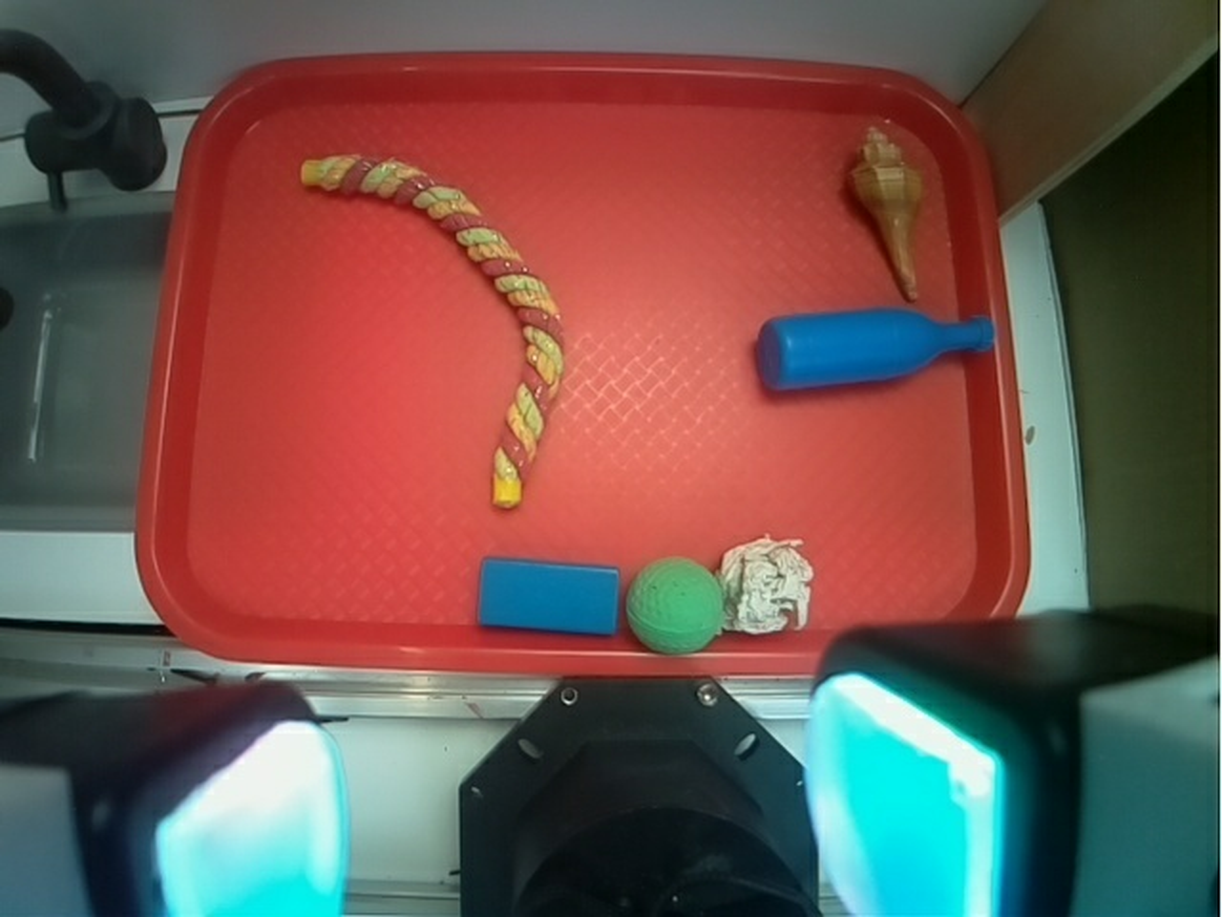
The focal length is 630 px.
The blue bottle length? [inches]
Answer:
4.6 inches.
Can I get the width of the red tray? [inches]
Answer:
16.2 inches.
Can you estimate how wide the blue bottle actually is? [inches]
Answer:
1.3 inches.
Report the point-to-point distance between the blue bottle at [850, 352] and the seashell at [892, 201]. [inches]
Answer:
3.3 inches.
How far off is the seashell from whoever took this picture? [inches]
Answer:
11.7 inches.
